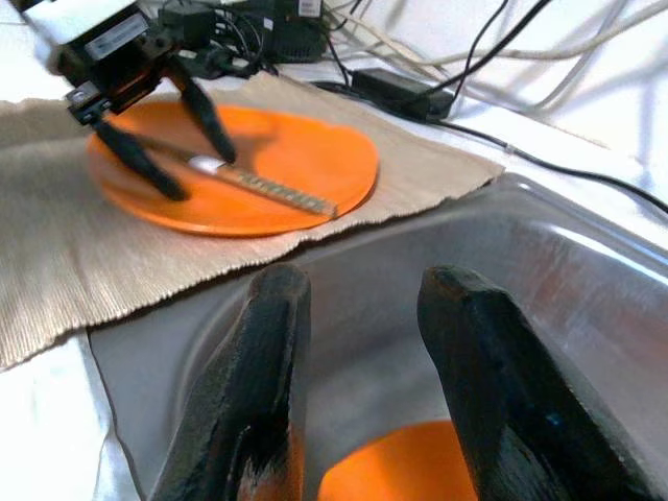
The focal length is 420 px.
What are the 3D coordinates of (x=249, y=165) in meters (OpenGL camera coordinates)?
(-0.068, 0.065, -0.337)

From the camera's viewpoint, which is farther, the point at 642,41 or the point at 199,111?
the point at 642,41

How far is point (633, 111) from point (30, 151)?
520mm

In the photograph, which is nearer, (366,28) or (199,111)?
(199,111)

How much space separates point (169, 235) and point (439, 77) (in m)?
0.43

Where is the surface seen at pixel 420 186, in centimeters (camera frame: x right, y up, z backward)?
(7.3, 5.0, -35.4)

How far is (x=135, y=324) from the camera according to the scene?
19.5cm

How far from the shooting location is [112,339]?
0.610 feet

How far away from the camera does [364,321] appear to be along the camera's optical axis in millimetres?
351

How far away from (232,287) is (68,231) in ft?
0.35

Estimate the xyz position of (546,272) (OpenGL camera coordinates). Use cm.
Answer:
(18.7, -2.4, -36.6)

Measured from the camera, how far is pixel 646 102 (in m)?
0.38

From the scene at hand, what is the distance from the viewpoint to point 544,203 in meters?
0.38

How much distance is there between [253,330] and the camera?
0.228 feet

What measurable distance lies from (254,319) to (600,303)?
0.36 m

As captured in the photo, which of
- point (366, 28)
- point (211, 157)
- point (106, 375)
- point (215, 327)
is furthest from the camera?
point (366, 28)

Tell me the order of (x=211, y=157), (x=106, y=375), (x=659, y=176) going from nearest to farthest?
(x=106, y=375), (x=211, y=157), (x=659, y=176)

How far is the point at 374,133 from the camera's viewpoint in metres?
0.46

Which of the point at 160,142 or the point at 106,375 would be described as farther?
the point at 160,142

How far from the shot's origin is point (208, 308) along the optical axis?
0.21 metres

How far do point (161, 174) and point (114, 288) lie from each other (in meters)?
0.10

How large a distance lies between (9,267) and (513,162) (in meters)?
0.44

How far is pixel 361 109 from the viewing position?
51.2cm
